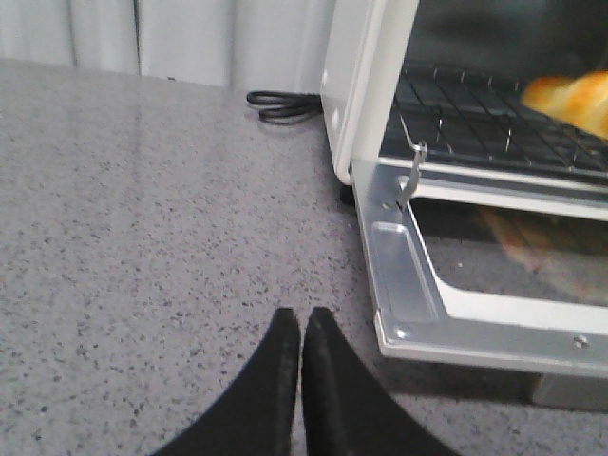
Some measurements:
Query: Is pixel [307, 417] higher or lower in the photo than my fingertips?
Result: Lower.
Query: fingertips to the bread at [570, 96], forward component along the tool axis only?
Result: About 21.9 centimetres.
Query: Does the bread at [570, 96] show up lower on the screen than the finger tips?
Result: No.
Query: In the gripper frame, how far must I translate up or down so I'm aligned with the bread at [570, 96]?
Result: Up: 3.2 centimetres.
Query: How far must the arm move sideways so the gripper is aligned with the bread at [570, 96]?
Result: Right: 17.9 centimetres.
